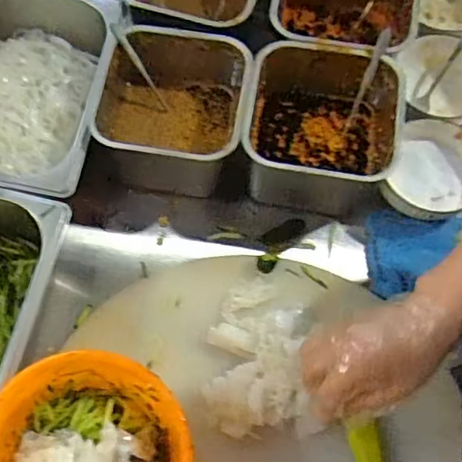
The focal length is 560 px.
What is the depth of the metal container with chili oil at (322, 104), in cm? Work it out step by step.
Opposite edges: (251, 113), (400, 112)
Real span ~ 16.3 cm
Span in pixels = sqrt((400 - 251)**2 + (113 - 112)**2) = 149 px
Depth = focal length * real span / span in pixels = 560 * 16.3 / 149 = 61.3 cm
